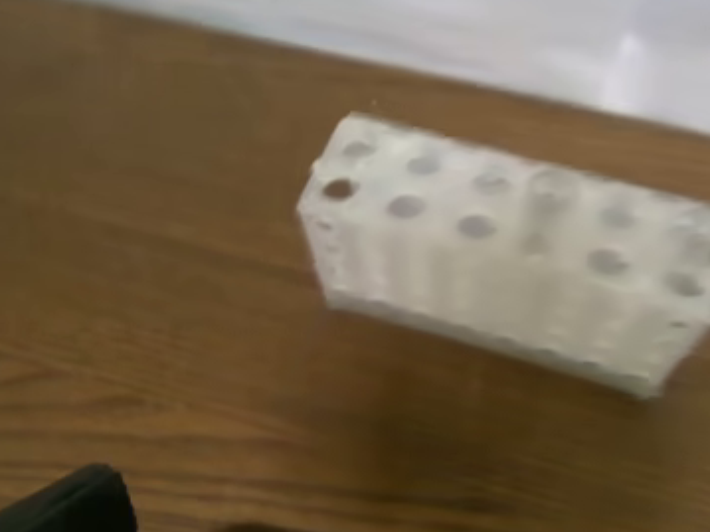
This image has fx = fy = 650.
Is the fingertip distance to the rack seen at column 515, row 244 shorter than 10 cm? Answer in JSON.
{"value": false}

